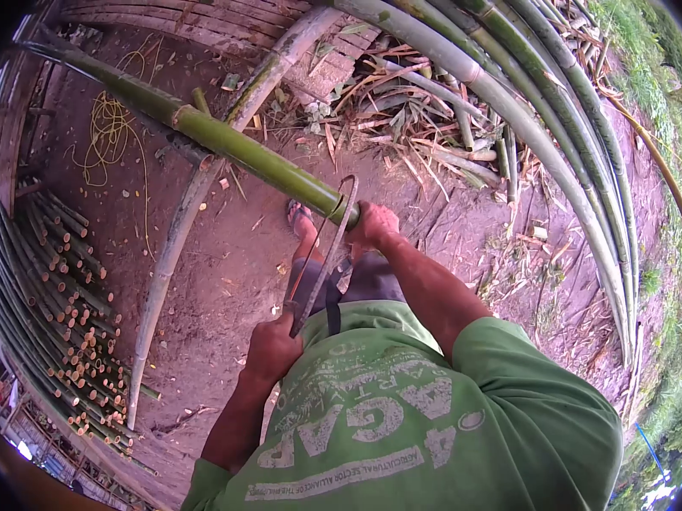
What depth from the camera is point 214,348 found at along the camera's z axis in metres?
1.32

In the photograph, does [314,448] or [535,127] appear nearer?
[314,448]

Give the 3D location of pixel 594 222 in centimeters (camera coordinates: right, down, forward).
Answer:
(78.8, -10.5, 52.1)

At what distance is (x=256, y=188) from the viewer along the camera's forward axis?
1.12 metres

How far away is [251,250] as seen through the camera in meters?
1.21

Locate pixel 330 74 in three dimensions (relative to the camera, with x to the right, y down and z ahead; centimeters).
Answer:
(-2.4, -37.7, 45.5)

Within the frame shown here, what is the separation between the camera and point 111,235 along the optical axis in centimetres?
112.0

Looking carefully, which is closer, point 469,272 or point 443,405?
point 443,405

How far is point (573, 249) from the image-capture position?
1236mm

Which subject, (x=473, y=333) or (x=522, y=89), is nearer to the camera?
(x=473, y=333)

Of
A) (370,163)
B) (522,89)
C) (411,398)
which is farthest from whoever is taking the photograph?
(370,163)

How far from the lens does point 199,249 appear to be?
1178mm

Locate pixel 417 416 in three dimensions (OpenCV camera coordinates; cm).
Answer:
(6.2, 13.1, 17.8)

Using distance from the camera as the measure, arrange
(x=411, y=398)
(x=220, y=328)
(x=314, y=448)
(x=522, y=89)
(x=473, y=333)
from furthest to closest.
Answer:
(x=220, y=328) → (x=522, y=89) → (x=473, y=333) → (x=411, y=398) → (x=314, y=448)

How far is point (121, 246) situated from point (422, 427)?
169.3 cm

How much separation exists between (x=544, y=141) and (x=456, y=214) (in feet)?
2.48

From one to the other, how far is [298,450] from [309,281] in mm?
828

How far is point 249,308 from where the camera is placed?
50.07 inches

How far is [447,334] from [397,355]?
0.09 m

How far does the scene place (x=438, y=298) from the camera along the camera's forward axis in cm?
33.7

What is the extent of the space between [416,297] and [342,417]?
0.23 meters

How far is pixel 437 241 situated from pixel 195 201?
3.455 feet

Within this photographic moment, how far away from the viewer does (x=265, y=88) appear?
431mm
